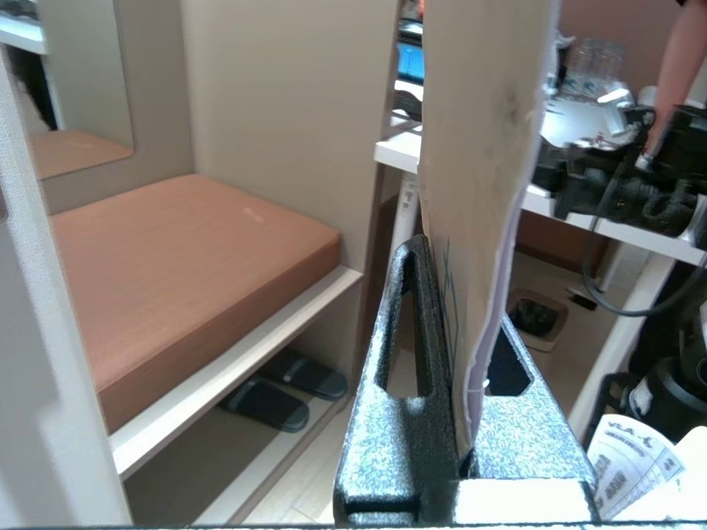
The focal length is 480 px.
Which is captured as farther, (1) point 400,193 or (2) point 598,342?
(2) point 598,342

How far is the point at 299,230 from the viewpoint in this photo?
0.998 meters

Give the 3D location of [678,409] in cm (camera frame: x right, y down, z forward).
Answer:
(38.3, 17.1, 53.3)

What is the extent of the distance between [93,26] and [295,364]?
0.832 m

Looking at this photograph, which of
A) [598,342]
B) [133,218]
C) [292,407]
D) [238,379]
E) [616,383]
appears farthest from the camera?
[598,342]

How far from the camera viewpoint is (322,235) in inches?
39.27

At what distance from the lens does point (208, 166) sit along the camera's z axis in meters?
1.172

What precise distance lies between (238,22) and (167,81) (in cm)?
20.8

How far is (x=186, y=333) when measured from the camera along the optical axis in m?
0.711

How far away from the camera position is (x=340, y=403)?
4.052ft

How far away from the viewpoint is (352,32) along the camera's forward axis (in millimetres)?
843

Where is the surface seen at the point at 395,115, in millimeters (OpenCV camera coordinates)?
(87, -309, 991)

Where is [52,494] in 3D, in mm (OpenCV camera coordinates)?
(-249, 191, 414)

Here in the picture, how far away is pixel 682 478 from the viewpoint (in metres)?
0.274

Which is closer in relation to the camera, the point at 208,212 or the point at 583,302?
the point at 208,212

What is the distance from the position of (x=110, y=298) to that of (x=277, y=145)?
0.467 metres

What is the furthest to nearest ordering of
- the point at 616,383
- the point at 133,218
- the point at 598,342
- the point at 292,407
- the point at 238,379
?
1. the point at 598,342
2. the point at 292,407
3. the point at 133,218
4. the point at 238,379
5. the point at 616,383

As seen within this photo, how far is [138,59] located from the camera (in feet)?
3.198

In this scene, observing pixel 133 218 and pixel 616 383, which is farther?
pixel 133 218

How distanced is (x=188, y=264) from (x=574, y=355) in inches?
48.84

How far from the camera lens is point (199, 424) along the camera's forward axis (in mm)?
1090

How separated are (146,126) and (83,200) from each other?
20.0cm

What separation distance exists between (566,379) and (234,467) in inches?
38.85
